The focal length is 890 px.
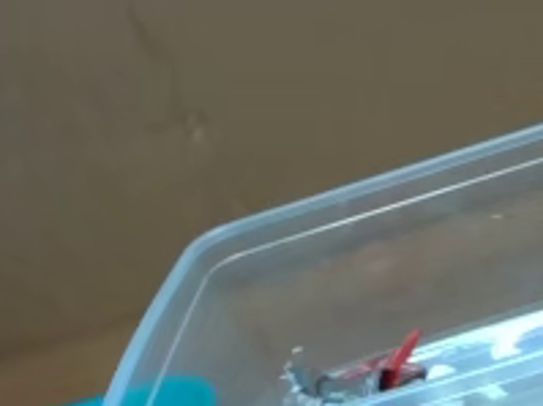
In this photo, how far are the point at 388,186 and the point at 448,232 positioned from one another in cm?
4.0

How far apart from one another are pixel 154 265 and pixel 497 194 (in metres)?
0.318

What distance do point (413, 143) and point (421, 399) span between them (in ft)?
1.175

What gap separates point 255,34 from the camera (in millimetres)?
599

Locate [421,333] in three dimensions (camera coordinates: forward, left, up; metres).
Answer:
(0.470, -0.081, -0.070)

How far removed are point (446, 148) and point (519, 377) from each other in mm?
361

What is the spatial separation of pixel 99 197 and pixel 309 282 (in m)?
0.246

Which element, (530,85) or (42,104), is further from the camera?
(42,104)

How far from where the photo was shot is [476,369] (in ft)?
0.898

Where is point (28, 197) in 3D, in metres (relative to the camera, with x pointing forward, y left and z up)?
(0.670, 0.162, 0.004)

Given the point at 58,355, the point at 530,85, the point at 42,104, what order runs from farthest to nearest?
the point at 58,355 > the point at 42,104 > the point at 530,85

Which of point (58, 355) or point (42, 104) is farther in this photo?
point (58, 355)

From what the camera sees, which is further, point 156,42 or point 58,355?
point 58,355

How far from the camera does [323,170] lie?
0.634m

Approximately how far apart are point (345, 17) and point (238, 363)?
24.8cm

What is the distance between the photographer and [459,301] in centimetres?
45.9

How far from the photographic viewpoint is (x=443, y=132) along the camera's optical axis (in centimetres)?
61.0

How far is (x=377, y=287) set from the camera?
46.1 centimetres

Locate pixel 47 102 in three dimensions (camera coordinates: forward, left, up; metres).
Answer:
(0.637, 0.142, 0.067)

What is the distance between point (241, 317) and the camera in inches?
18.41

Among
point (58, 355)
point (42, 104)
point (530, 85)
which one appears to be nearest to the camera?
point (530, 85)

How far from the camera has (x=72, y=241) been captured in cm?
68.0

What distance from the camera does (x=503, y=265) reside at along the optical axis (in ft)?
1.471
